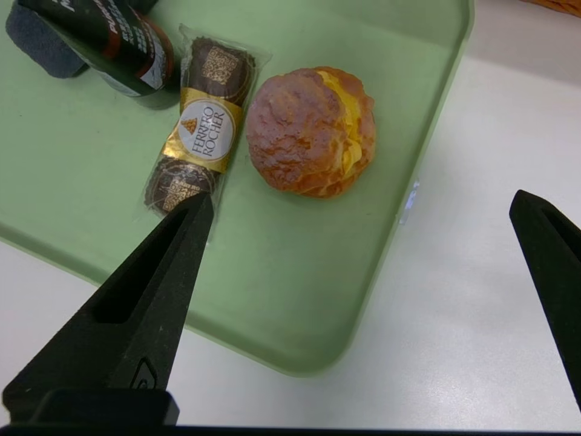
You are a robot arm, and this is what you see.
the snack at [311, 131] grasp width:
3 in
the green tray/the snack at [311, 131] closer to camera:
the snack
